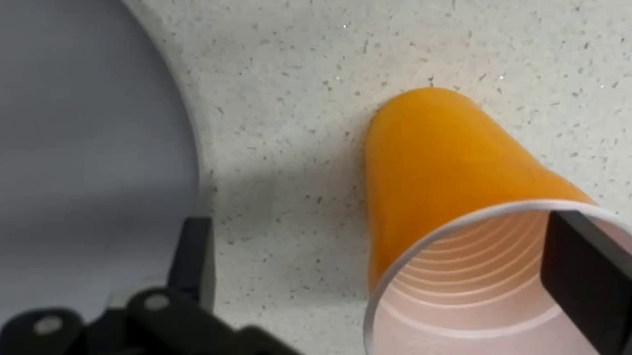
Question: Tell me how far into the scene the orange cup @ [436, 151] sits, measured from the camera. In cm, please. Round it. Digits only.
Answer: 21

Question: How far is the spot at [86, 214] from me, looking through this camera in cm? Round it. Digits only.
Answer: 30

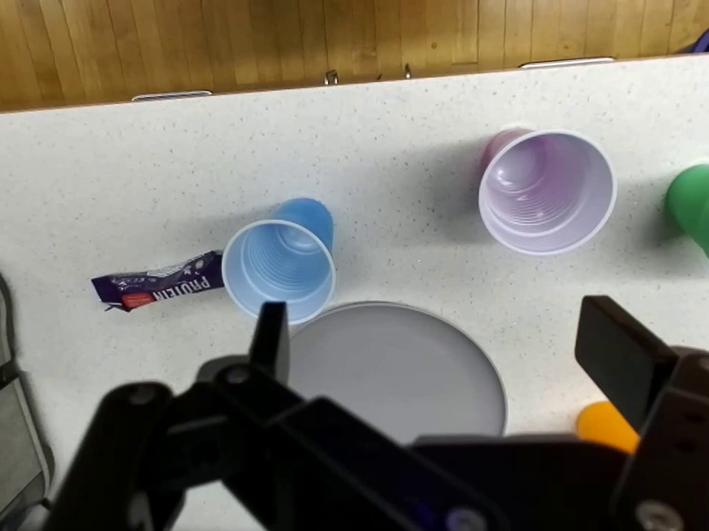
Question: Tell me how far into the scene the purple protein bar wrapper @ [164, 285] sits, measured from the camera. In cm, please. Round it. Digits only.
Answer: 54

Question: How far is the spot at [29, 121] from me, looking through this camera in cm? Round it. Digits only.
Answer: 51

